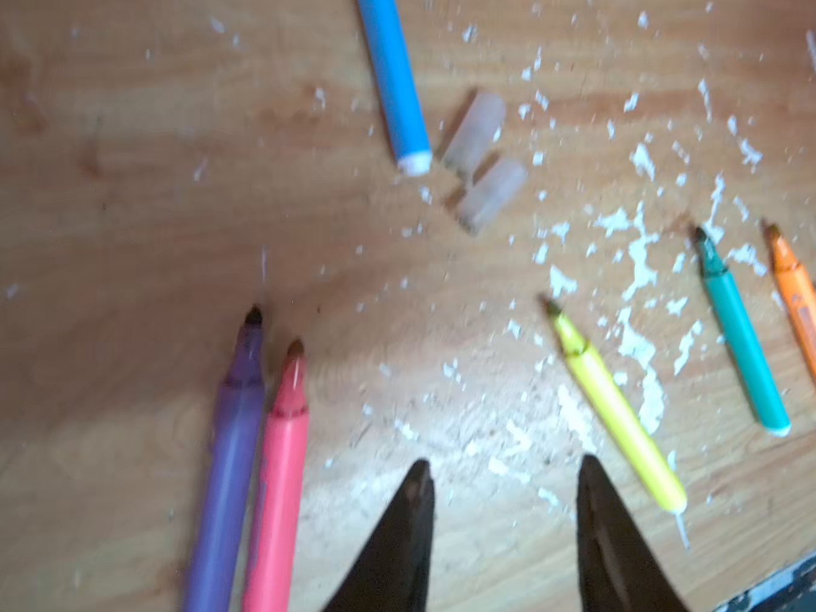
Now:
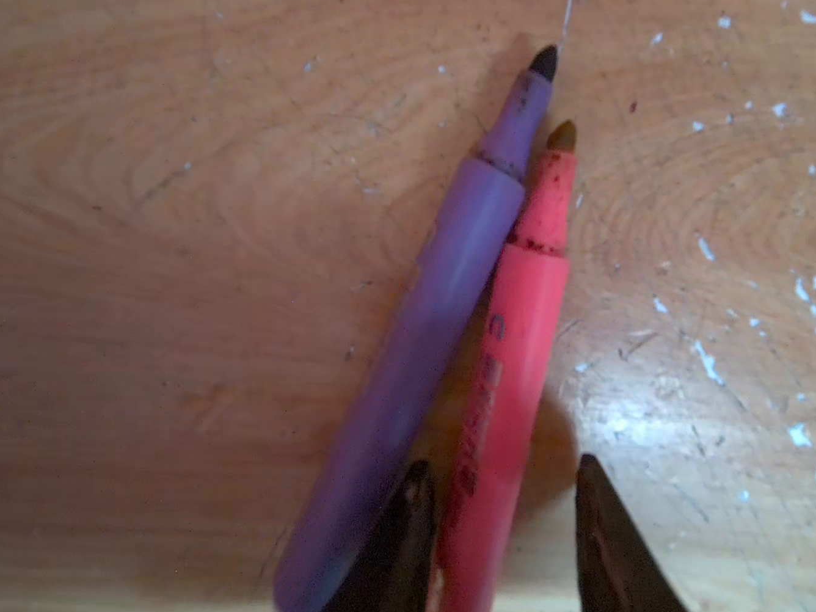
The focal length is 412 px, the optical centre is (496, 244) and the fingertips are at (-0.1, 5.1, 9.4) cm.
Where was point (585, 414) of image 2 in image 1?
[339, 489]
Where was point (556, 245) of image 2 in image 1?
[296, 408]
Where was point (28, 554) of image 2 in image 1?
out of view
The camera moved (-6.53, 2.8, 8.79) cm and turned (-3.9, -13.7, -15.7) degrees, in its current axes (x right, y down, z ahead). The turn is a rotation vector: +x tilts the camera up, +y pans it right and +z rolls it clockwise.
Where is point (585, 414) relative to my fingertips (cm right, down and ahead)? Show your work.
In image 1: (339, 489)
Lens distortion: small
Without the rotation = (339, 489) rotated by (3.9, 13.7, 15.7) degrees = (397, 404)
Parallax in x = 397 − 585 = -188 px
Pixels from centre = 397 − 496 = -99 px
Depth = (focal length × move right − pixels from centre × move ahead) ÷ parallax = (412 × (-6.53) − (-99) × 8.79) ÷ (-188) = (-2690.36 − (-870.21)) ÷ (-188) = -1820.15 ÷ (-188) = 9.7 cm
Right of the camera ≈ 2.1 cm
Down from the camera ≈ 3.7 cm
From the fingertips = (right, down, depth) − fingertips = (2.1, 3.7, 9.7) − (-0.1, 5.1, 9.4) = (2.2, -1.4, 0.3) cm
Between the fingers? maybe
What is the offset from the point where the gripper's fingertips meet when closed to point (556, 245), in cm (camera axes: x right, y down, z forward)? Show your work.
In image 1: (296, 408)
Lens distortion: small
Without the rotation = (296, 408) rotated by (3.9, 13.7, 15.7) degrees = (380, 323)
Parallax in x = 380 − 556 = -176 px
Pixels from centre = 380 − 496 = -116 px
Depth = (focal length × move right − pixels from centre × move ahead) ÷ parallax = (412 × (-6.53) − (-116) × 8.79) ÷ (-176) = (-2690.36 − (-1019.64)) ÷ (-176) = -1670.72 ÷ (-176) = 9.5 cm
Right of the camera = (x − centre x) × depth ÷ focal length = (556 − 496) × 9.5 ÷ 412 = 1.4 cm
Down from the camera = (y − centre y) × depth ÷ focal length = (245 − 244) × 9.5 ÷ 412 = 0.0 cm
From the fingertips = (right, down, depth) − fingertips = (1.4, 0.0, 9.5) − (-0.1, 5.1, 9.4) = (1.5, -5.1, 0.1) cm
Between the fingers? no
